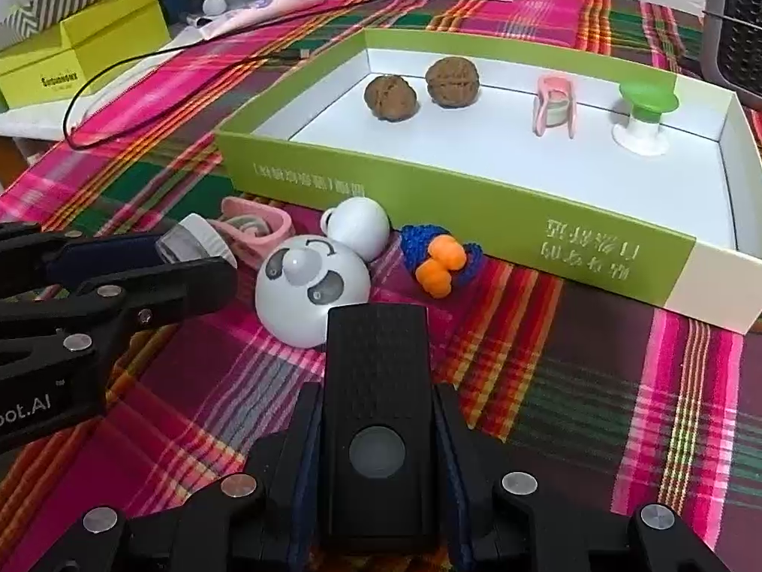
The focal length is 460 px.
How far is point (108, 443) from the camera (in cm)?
13.9
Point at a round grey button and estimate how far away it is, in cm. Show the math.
Position in the image: (376, 431)
Endpoints: (348, 452), (405, 452)
Apparent span = 405 - 348 = 57 px
Real span: about 1.3 cm
Distance from the camera = focal length * real span / apparent span = 460 * 1.3 / 57 = 10.5 cm
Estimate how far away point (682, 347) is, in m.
0.133
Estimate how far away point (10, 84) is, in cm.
45.6
